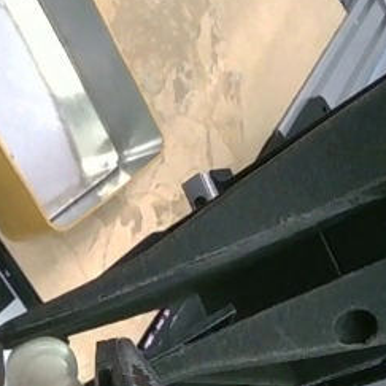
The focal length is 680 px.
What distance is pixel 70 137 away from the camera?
45.7 centimetres

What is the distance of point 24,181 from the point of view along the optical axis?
0.371m

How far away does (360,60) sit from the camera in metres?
0.750

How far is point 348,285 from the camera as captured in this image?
0.519 feet

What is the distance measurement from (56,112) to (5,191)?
0.088 metres

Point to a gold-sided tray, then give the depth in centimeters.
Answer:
[30, 59], 44.5 centimeters

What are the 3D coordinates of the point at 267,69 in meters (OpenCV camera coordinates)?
(0.064, -0.111, 0.640)

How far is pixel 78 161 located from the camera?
0.459m

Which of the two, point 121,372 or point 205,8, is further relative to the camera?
point 205,8

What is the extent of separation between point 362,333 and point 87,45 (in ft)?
1.104

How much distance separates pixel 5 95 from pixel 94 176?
82mm

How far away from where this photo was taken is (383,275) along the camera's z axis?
0.515 ft

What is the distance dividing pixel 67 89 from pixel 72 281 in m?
0.130

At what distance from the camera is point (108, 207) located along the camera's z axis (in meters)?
0.476

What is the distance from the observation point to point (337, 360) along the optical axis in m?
0.173

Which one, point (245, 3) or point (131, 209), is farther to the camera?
point (245, 3)

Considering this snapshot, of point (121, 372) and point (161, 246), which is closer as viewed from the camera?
point (121, 372)

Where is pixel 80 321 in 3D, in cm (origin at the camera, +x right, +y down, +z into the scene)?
(-2.7, 3.1, 16.1)
